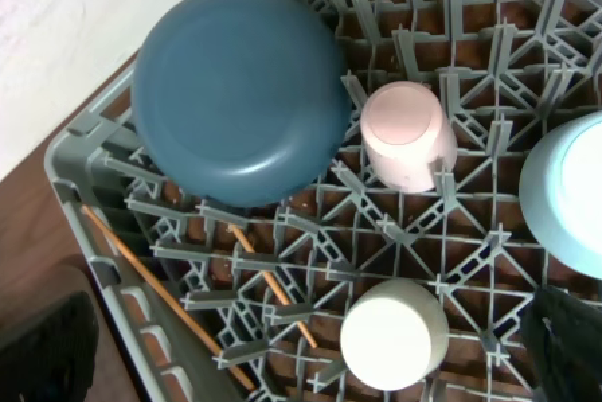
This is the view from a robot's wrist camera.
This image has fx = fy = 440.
The white cup at <395, 323> — how far ahead of the fingertips along the approach axis? [cm] Roughly is fine. Format: JSON

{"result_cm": 14}

Does reaching the blue bowl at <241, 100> mean moving the hand left or right? Format: JSON

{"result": "left"}

To grab the white cup at <395, 323>, do I steer left or right? Format: JSON

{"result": "right"}

